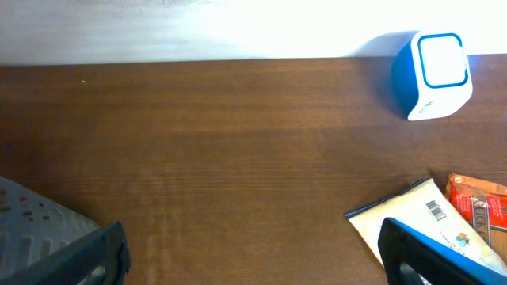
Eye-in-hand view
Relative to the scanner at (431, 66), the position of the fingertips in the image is lower.
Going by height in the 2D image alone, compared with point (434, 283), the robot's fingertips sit higher.
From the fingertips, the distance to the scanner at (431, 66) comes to 433 mm.
